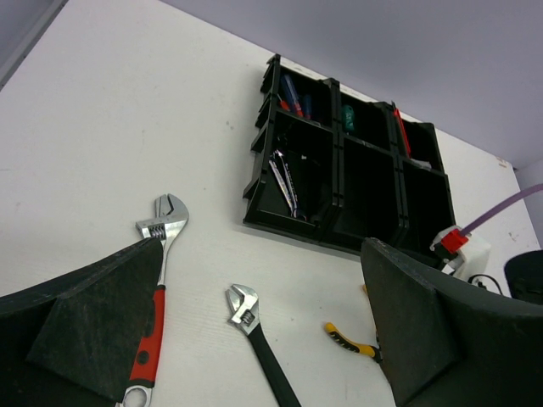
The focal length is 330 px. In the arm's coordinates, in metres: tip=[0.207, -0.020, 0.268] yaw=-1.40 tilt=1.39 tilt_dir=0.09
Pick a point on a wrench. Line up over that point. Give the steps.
Wrench: at (170, 220)
Where the gripper would land: (172, 329)
Error right in the image ~ -0.021 m
Error up in the image ~ 0.131 m
Image right, in the arm's axes = (cos(yaw), sin(yaw)) = (cos(-1.40), sin(-1.40)) = (0.170, -0.985)
Image up, in the arm's axes = (-sin(yaw), cos(yaw)) = (0.985, 0.170)
Move = error right * image right + error up * image up = -0.021 * (0.170, -0.985) + 0.131 * (0.985, 0.170) = (0.125, 0.043) m
Target = tip + move = (0.207, -0.020) + (0.125, 0.043) = (0.332, 0.023) m
Length of the move = sqrt(0.125**2 + 0.043**2) = 0.132 m
Lined up already (within 0.02 m)? 0.132 >= 0.02, so no
